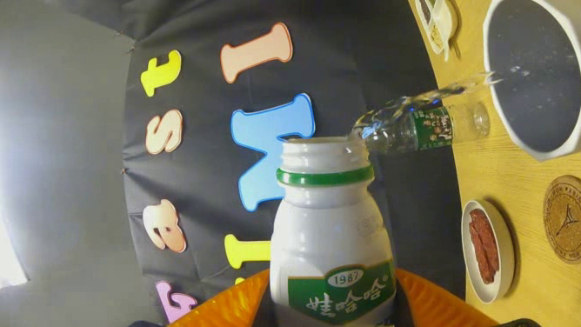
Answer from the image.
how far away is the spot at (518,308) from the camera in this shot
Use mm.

About 277 mm from the camera.

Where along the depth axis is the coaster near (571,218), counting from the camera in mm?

I'd estimate 155 mm.

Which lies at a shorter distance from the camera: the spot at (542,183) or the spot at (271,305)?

The spot at (271,305), it seems.

